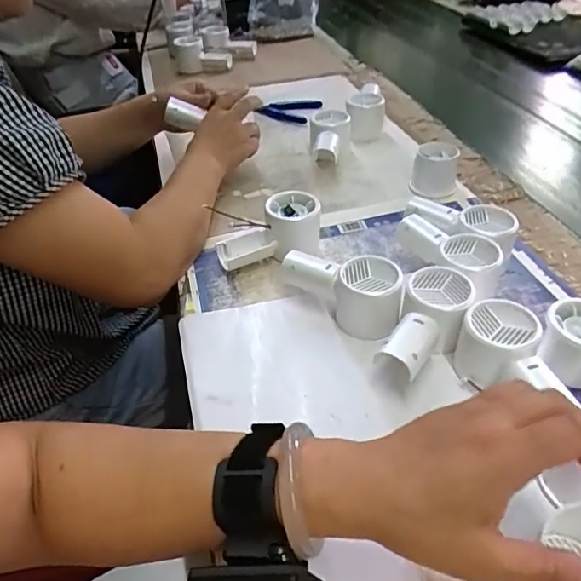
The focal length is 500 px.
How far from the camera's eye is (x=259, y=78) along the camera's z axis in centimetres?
107.3

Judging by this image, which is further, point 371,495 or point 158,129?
point 158,129

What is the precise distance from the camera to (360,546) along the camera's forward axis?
31.5 centimetres

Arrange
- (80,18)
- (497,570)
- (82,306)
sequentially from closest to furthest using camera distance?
(497,570)
(82,306)
(80,18)

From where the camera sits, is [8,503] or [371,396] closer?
[8,503]

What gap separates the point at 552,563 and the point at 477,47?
4.408ft

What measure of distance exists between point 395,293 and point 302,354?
0.324 feet

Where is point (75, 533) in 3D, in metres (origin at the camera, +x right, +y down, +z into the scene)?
(-0.126, 0.142, 0.295)

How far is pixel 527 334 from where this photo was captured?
1.260ft

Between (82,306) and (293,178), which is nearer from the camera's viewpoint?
(82,306)

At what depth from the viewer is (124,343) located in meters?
0.685

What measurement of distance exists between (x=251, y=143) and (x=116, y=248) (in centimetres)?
28.4

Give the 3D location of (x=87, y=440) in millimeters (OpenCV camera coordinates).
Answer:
(-125, 92, 309)

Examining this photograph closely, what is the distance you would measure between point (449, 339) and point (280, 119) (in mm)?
558

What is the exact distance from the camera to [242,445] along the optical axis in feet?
0.934

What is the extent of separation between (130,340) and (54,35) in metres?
0.743

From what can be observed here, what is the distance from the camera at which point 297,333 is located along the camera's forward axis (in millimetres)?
473

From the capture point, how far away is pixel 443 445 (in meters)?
0.249

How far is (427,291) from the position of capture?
0.432 meters

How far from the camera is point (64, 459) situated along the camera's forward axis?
297 millimetres

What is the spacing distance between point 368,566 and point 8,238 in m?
0.368

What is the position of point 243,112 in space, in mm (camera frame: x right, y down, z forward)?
(-62, -233, 661)

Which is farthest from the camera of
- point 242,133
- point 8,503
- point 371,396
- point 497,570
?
point 242,133
